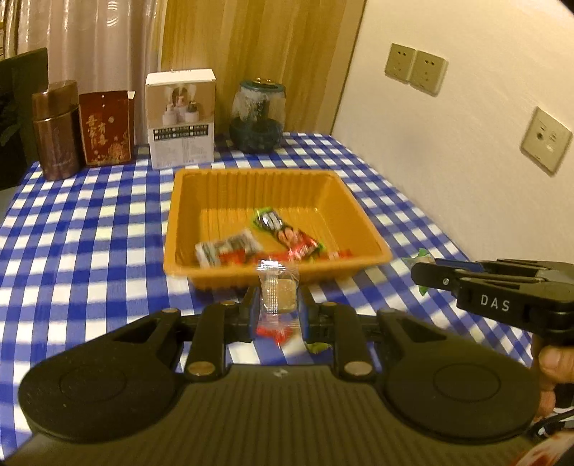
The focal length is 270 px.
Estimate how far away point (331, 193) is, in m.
0.447
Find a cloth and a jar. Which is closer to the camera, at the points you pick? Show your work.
Cloth: at (89, 233), depth ≈ 33.7 cm
Jar: at (258, 116), depth ≈ 53.5 cm
Depths: 33.7 < 53.5
Answer: cloth
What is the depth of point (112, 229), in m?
0.355
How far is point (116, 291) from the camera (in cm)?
28.0
